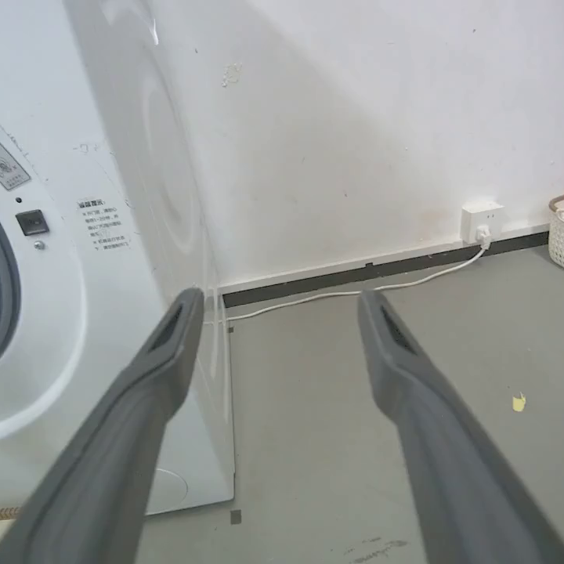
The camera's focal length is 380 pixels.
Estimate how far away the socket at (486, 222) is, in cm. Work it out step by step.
Real size: about 10.6 cm
Endpoints: (460, 222), (503, 222)
Size in pixels = 503 - 460 = 43 px
Distance from the camera = focal length * real size / size in pixels = 380 * 10.6 / 43 = 93.7 cm
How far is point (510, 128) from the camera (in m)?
0.878
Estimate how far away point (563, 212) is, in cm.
90.2
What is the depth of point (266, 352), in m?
0.862
